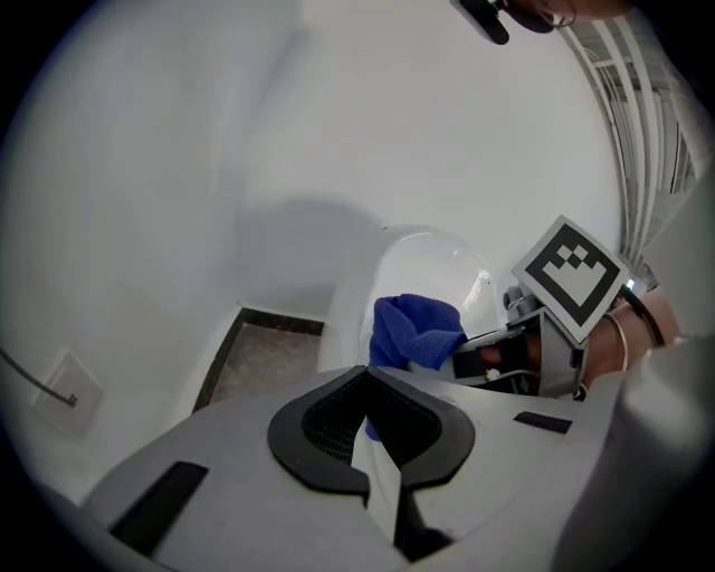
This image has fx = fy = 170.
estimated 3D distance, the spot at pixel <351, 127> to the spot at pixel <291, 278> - 555 millimeters.
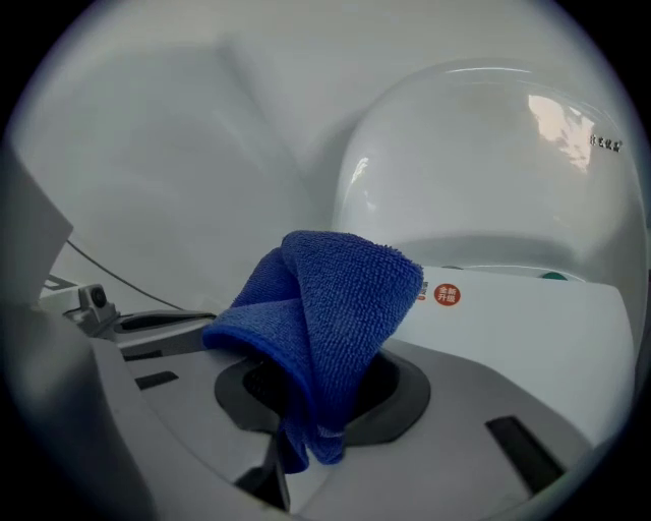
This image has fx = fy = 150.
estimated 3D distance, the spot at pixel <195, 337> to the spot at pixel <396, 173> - 217 millimeters.
